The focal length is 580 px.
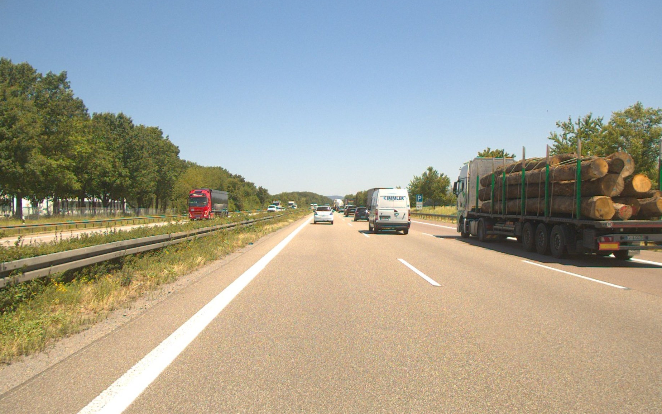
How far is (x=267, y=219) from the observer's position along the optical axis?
135 feet

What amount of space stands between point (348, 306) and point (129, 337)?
3.40m

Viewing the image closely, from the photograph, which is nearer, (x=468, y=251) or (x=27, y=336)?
(x=27, y=336)

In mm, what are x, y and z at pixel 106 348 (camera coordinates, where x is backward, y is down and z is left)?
(-6141, 1421, 2359)

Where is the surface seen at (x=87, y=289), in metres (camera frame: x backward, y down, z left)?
(-8.95, 1.21, 3.74)

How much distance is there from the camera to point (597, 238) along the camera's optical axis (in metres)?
17.1

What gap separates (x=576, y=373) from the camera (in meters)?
5.40

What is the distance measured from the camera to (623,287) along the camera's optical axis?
11490 millimetres

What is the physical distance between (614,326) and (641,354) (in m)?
1.59

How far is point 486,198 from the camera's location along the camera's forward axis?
2700cm

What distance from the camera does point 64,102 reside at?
7618cm

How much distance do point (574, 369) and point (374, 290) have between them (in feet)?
17.5

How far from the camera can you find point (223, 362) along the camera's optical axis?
5782 millimetres

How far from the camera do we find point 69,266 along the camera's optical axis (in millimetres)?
9384

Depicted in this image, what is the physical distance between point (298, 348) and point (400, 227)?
25.6m

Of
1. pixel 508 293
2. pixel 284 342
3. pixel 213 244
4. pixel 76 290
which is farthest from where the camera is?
pixel 213 244

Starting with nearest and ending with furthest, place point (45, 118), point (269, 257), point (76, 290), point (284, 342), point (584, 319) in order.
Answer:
point (284, 342)
point (584, 319)
point (76, 290)
point (269, 257)
point (45, 118)

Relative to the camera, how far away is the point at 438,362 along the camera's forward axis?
579 centimetres

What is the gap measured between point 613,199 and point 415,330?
10.3 meters

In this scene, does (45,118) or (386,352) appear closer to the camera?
(386,352)

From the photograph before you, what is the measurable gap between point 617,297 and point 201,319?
23.9ft

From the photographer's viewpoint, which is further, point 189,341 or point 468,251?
point 468,251

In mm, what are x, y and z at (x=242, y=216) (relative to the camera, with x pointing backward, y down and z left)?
(-30435, 474, 4625)
